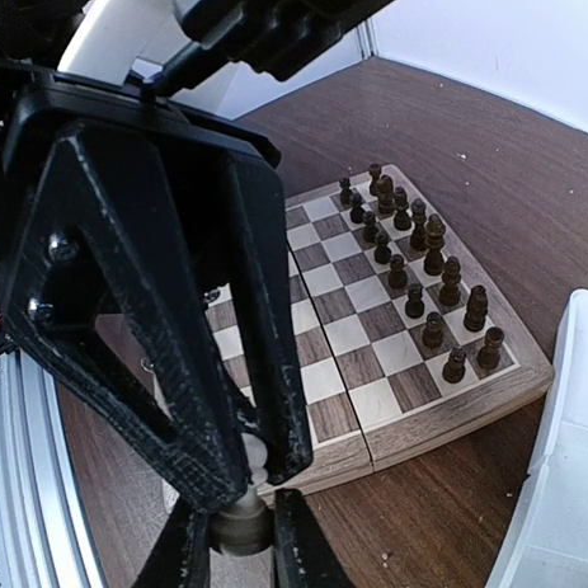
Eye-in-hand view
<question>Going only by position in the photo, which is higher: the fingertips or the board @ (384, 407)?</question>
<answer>The board @ (384, 407)</answer>
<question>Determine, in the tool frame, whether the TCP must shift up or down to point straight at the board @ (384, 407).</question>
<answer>Down</answer>
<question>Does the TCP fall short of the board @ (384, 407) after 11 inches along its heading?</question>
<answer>Nope</answer>
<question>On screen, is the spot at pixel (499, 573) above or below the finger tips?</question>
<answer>Below</answer>
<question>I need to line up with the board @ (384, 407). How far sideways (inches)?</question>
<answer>3.9 inches right</answer>
